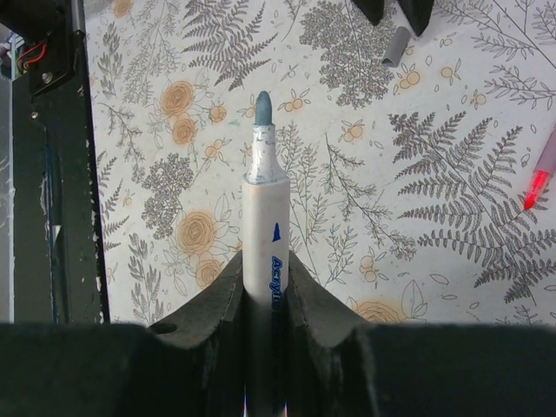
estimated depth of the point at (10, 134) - 474 mm
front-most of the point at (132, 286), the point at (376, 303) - the point at (376, 303)
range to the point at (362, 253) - 280 mm
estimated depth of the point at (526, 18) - 279 mm
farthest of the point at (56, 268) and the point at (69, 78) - the point at (69, 78)
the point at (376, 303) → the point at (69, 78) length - 444 mm
